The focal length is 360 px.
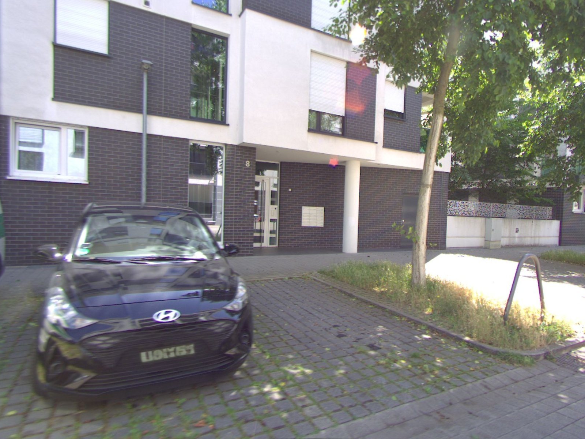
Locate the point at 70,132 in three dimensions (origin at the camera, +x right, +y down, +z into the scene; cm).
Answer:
(-515, -195, 877)

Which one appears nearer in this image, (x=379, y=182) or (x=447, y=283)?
(x=447, y=283)

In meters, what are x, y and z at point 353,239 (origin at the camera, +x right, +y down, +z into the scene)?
(2.12, 0.67, 12.26)

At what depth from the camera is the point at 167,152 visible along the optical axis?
9.38m

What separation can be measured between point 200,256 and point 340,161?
396 inches

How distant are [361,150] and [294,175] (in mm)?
2764

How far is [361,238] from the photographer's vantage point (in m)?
13.7

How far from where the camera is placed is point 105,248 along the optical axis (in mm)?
4462

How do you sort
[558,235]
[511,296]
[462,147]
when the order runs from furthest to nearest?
[558,235] > [462,147] > [511,296]

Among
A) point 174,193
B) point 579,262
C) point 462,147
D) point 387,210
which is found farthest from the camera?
point 387,210

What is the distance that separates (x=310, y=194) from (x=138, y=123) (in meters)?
6.27

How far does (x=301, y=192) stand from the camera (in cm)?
1323

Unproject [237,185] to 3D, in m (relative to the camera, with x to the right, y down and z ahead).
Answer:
(-1.52, -0.92, 10.27)

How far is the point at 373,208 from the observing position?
13675 millimetres

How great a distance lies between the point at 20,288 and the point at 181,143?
4878 millimetres

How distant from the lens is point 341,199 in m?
12.3

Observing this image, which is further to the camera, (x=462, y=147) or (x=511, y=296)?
(x=462, y=147)

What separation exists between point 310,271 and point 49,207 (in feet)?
19.5

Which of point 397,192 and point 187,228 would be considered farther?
point 397,192

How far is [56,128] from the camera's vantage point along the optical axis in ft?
28.0

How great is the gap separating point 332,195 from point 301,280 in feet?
21.4

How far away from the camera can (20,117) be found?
818 cm

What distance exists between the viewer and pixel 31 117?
8215 millimetres
